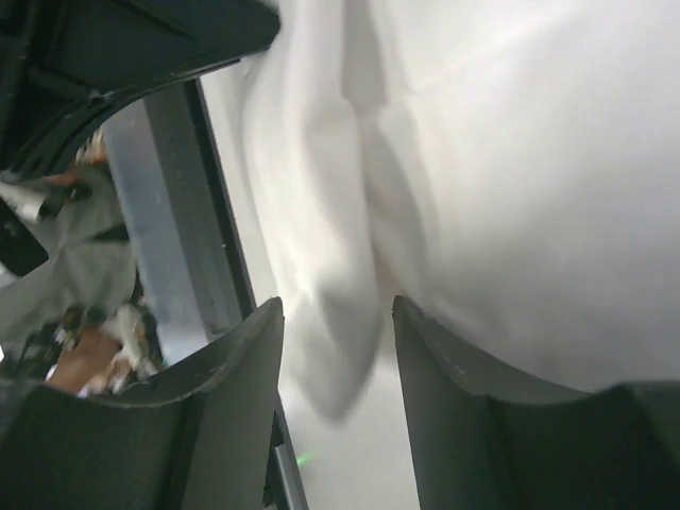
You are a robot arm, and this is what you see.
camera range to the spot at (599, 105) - 8 centimetres
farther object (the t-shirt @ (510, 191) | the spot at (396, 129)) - the spot at (396, 129)
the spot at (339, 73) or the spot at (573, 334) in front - the spot at (573, 334)
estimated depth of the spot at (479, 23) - 10 centimetres
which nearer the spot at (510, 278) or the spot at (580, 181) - the spot at (580, 181)
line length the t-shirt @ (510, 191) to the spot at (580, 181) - 2 centimetres
